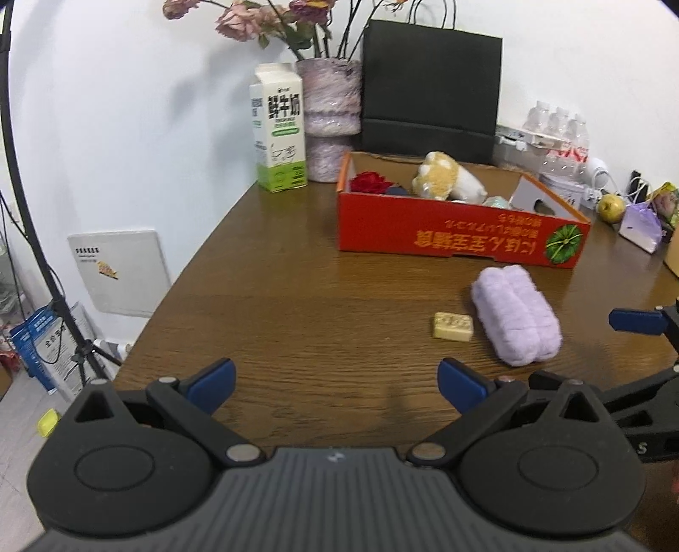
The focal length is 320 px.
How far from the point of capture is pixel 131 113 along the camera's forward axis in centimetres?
59.1

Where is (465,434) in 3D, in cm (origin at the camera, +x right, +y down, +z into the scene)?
(3.1, 3.7, 6.6)

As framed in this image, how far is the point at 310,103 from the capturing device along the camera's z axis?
491 millimetres

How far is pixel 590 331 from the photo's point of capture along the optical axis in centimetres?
24.5

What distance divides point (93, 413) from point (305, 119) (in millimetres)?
551

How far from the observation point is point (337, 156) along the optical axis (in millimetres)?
559

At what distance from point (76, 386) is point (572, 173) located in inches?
70.40

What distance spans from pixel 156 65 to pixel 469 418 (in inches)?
33.47

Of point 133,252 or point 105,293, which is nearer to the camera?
point 133,252

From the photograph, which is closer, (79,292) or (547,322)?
(547,322)

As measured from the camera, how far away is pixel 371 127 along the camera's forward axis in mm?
524

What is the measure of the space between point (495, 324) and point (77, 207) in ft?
3.639

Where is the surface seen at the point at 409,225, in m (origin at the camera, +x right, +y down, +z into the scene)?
(0.079, -0.061, 0.333)

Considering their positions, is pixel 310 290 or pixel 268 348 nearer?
pixel 268 348

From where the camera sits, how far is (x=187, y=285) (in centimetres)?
30.9

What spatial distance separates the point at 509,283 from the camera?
0.246 meters

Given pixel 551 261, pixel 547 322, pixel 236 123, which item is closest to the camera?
pixel 547 322

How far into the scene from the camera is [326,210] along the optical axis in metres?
0.470

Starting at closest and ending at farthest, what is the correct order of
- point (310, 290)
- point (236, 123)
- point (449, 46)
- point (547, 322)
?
1. point (547, 322)
2. point (310, 290)
3. point (449, 46)
4. point (236, 123)

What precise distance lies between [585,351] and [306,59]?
1.918ft

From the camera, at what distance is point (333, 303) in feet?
0.942

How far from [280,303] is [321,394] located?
0.106m

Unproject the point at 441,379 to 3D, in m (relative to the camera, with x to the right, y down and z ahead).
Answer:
(0.048, 0.044, 0.133)
